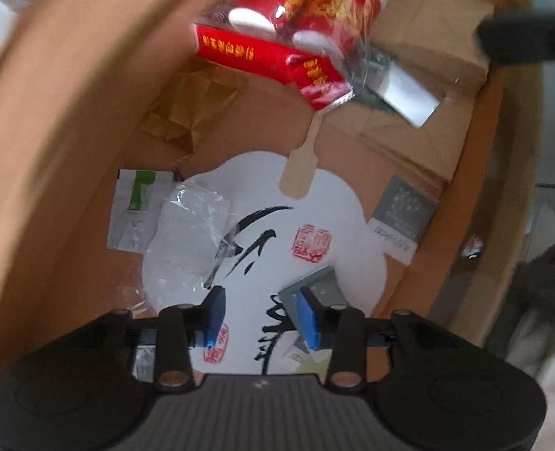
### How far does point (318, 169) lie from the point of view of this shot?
Around 9.5 inches.

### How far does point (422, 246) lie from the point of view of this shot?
Around 8.5 inches.

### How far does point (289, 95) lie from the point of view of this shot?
Around 10.0 inches.

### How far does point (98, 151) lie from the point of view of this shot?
Around 9.2 inches.

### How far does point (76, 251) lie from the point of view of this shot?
Around 9.7 inches.

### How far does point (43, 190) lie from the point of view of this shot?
Around 7.5 inches.

